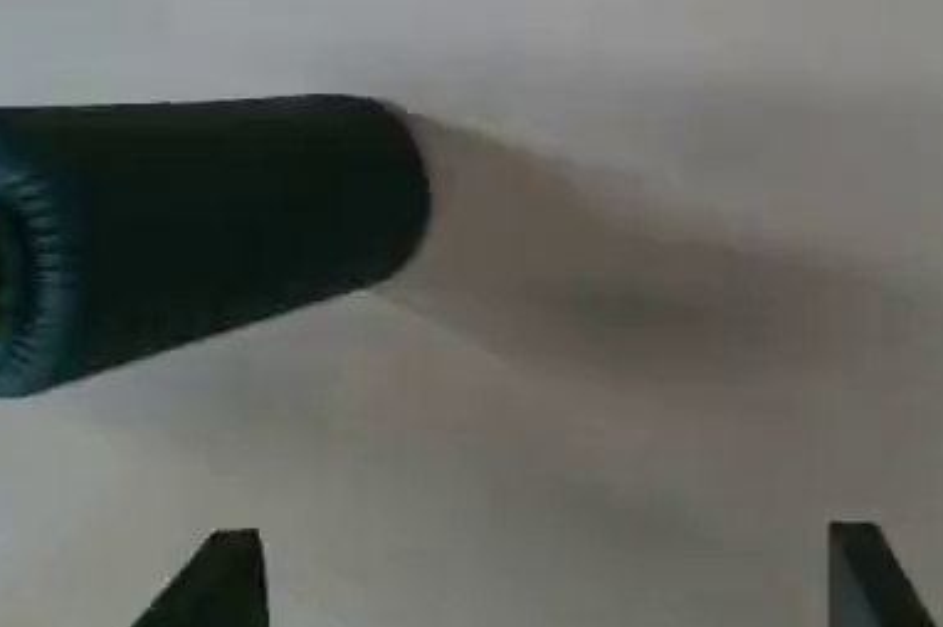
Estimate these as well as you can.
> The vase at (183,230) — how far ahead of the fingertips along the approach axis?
18.5 cm
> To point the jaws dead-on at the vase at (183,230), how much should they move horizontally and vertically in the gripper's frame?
14.2 cm to the left, 2.1 cm up
